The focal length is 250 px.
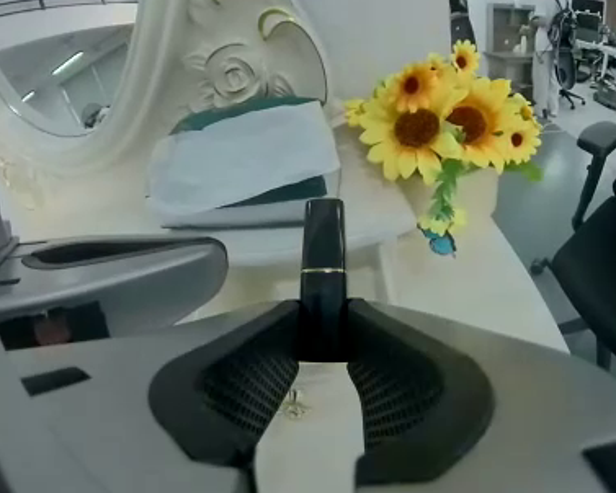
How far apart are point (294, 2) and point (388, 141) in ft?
0.48

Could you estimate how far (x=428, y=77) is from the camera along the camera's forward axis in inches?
5.00

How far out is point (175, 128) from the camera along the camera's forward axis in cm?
18.5

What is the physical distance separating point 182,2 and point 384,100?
0.651 ft

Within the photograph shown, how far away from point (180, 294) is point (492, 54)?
3.53 metres

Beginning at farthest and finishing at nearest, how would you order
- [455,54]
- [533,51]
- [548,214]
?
[533,51], [548,214], [455,54]

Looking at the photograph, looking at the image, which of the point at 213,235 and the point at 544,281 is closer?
the point at 213,235

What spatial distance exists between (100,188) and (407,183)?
408mm

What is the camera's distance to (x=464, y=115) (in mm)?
160

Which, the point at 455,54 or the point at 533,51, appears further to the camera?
the point at 533,51

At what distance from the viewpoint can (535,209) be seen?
1.18 meters

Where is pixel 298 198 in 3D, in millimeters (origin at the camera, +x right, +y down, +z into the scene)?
(-7, -31, 158)

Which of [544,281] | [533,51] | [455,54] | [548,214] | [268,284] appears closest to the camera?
[455,54]

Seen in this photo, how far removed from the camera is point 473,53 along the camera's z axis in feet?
0.46

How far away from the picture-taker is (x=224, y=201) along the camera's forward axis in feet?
0.53

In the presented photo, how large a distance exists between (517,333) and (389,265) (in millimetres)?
130

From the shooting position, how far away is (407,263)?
243 millimetres

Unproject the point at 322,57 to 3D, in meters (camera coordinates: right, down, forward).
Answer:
(0.011, -0.163, 0.174)

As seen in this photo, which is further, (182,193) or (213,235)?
(213,235)

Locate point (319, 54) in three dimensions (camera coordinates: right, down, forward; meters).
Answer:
(0.008, -0.165, 0.172)

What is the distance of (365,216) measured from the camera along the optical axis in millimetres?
171

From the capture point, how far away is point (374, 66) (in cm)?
20.8

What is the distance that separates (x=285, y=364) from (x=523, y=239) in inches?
60.35
